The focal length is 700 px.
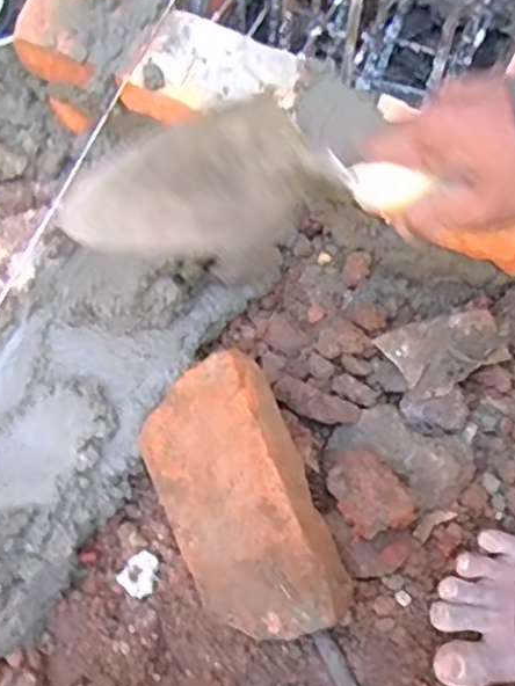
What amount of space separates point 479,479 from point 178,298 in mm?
266

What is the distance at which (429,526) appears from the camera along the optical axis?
52.1 cm

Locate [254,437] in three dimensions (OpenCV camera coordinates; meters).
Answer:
(-0.002, 0.062, 0.458)

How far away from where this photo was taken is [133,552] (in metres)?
0.523

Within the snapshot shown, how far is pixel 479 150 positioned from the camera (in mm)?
368

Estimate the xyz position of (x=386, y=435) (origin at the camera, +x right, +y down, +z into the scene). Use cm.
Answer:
(9.7, 7.0, 53.1)

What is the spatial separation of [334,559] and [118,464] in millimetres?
171

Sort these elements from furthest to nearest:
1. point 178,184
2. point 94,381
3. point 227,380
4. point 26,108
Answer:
point 26,108
point 94,381
point 227,380
point 178,184

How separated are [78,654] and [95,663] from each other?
0.64 inches

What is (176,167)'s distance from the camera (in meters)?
0.411

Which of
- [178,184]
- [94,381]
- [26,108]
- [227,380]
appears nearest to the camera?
[178,184]

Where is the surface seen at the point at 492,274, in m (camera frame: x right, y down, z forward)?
(0.180, -0.052, 0.553)

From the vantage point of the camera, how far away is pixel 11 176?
2.088 ft

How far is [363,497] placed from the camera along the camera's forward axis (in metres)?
0.485

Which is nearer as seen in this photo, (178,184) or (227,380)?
(178,184)

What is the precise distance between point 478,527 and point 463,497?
26mm

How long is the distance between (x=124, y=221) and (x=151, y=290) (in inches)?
4.01

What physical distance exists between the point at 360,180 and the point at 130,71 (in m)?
0.238

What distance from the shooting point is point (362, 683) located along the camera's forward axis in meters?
0.487

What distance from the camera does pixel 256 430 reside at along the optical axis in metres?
0.459

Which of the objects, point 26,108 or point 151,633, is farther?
point 26,108

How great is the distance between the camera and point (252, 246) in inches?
18.22
